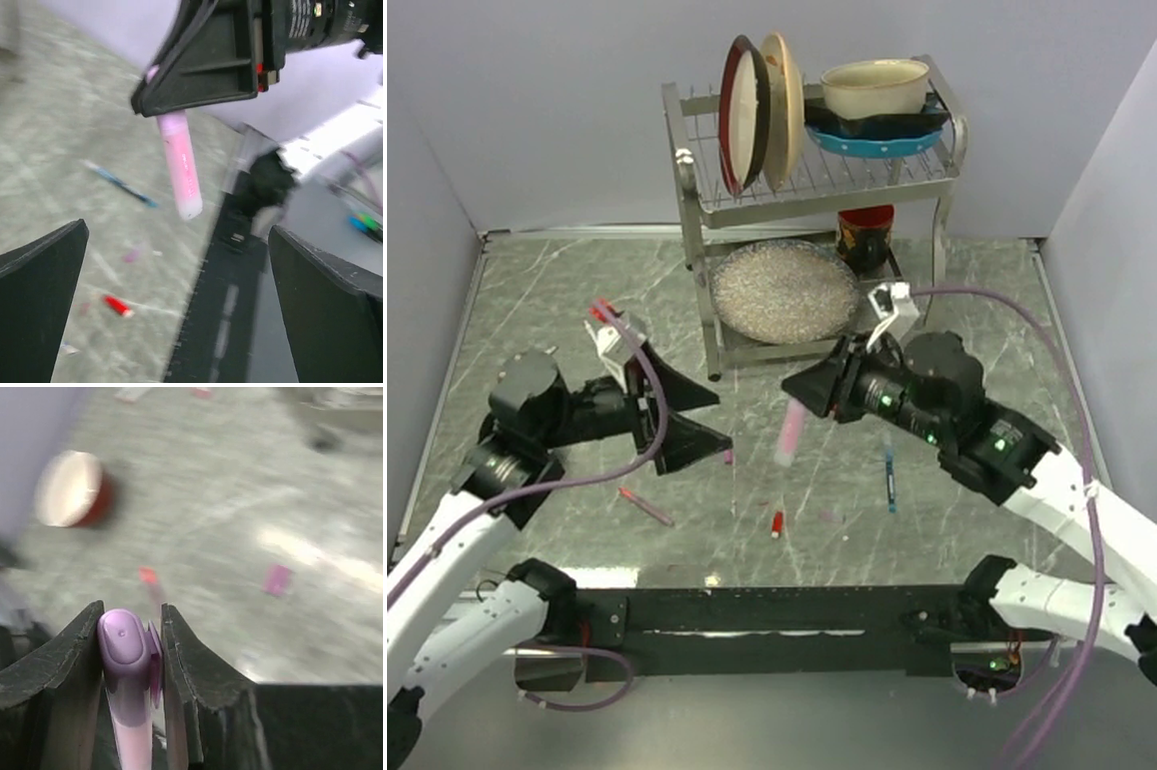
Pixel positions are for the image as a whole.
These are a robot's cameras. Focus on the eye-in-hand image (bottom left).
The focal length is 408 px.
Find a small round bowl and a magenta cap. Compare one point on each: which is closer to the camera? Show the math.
Small round bowl: at (71, 487), depth: about 63.7 cm
Magenta cap: at (276, 578), depth: about 42.2 cm
Depths: 42.2 < 63.7
Closer: magenta cap
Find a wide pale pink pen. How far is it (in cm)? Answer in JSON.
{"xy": [136, 730], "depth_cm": 14.3}
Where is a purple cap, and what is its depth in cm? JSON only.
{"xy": [125, 639], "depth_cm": 11.9}
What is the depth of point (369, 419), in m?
0.344
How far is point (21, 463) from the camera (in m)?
0.742
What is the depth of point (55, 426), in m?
0.757
